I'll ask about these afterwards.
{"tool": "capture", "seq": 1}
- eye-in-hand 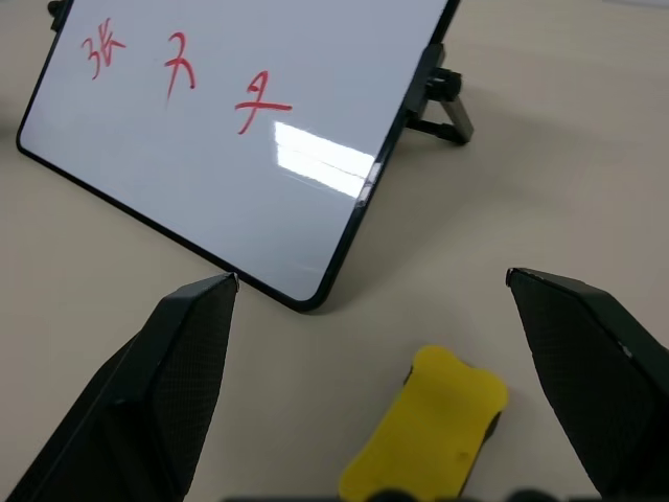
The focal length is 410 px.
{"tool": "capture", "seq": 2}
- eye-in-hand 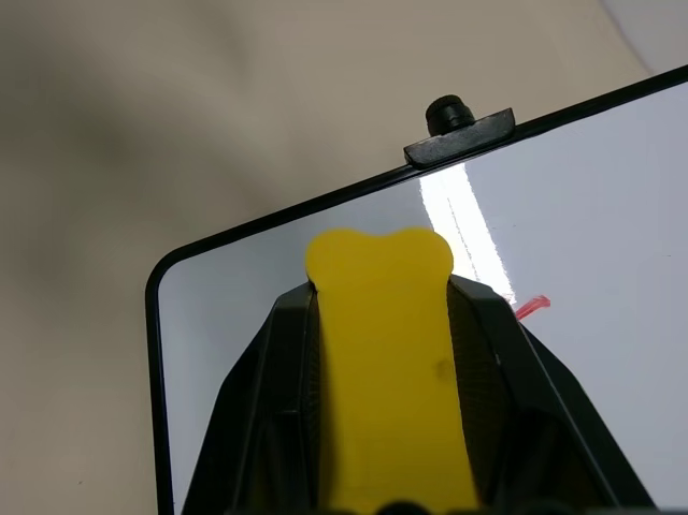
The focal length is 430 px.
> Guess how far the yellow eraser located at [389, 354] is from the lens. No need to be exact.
3 in.
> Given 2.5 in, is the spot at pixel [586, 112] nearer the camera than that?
No.
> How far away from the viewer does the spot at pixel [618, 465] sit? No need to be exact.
2 in.
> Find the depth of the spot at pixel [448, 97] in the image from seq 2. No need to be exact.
5 in.
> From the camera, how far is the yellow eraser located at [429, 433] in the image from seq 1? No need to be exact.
6 in.
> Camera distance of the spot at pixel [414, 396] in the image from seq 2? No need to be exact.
3 in.
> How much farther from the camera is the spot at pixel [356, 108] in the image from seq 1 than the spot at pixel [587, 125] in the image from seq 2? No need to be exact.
3 in.
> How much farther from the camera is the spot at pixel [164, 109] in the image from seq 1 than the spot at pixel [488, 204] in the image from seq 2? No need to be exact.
5 in.
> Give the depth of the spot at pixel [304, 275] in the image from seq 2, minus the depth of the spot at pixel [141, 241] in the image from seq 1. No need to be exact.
-5 in.
